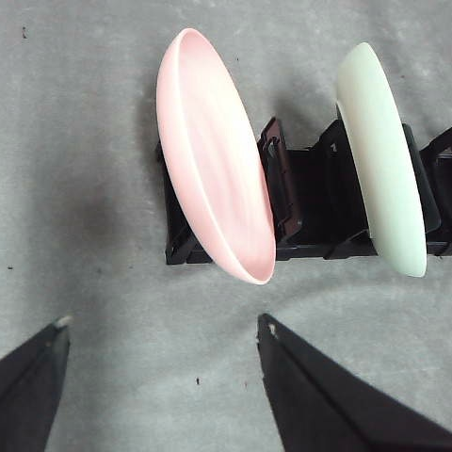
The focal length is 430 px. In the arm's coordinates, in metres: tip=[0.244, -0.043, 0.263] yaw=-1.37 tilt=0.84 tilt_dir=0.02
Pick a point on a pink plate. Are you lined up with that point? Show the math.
Pink plate: at (206, 136)
Spot straight below the gripper: (104, 399)
Error right in the picture ≈ 0.065 m
Error up in the picture ≈ 0.196 m
Picture right, in the arm's axes = (cos(yaw), sin(yaw)) = (cos(-1.37), sin(-1.37)) = (0.199, -0.980)
Picture up, in the arm's axes = (-sin(yaw), cos(yaw)) = (0.980, 0.199)
Move = error right × picture right + error up × picture up = 0.065 × (0.199, -0.980) + 0.196 × (0.980, 0.199) = (0.205, -0.025) m
Target = tip + move = (0.244, -0.043) + (0.205, -0.025) = (0.449, -0.068) m
Length of the move = √(0.205² + (-0.025)²) = 0.207 m
Lined up (within 0.02 m)? 0.207 ≥ 0.02, so no
